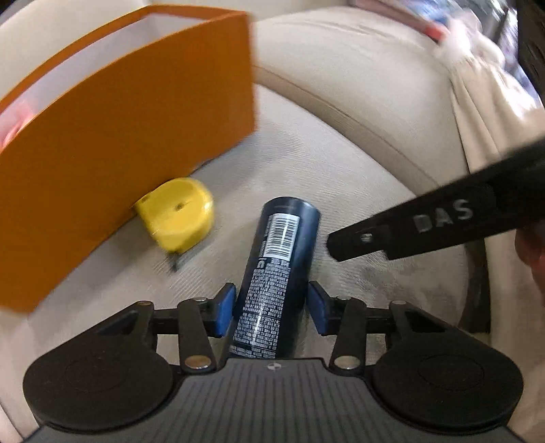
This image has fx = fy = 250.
Input: Does the gap between the lens and the spot at [433, 111] exceed 40 cm? Yes or no?
Output: no
Input: Compute the norm of the vector from the spot at [170, 272] to the spot at [88, 57]. Tell me briefly.
Output: Roughly 27 cm in a straight line.
Input: Work out whether the spot at [462, 353] or the spot at [88, 57] is the more distant one. Tell me briefly.
Output: The spot at [88, 57], I'd say.
